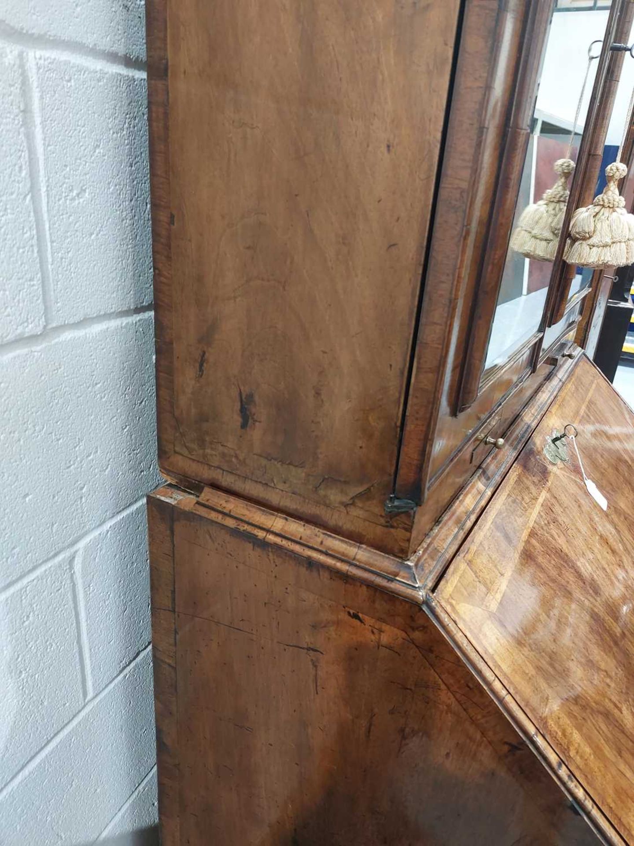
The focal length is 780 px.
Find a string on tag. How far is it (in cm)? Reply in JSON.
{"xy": [587, 480], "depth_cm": 94.8}
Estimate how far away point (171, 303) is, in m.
0.69
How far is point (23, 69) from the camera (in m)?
0.59
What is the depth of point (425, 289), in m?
0.57
